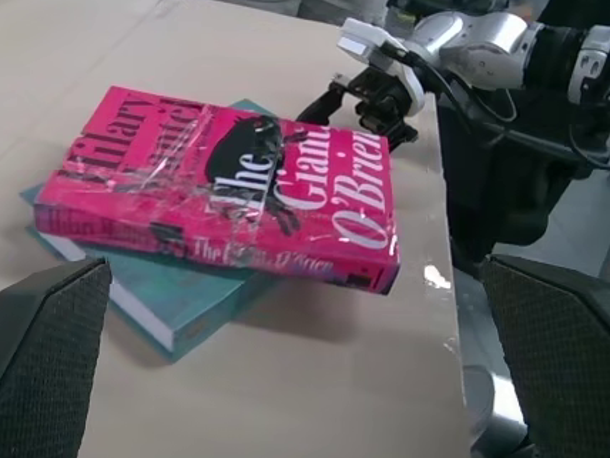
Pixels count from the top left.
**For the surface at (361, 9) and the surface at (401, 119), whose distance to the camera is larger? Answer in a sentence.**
The surface at (361, 9) is farther.

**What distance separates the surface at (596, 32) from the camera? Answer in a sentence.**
I'd estimate 47.3 centimeters.

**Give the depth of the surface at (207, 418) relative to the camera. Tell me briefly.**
About 30.5 centimeters from the camera.

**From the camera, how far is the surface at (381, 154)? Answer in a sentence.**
The surface at (381, 154) sits about 43.7 centimeters away.

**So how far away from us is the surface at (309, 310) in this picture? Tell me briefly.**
About 38.2 centimeters.

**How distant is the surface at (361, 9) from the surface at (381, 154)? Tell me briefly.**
Estimated: 72.7 centimeters.

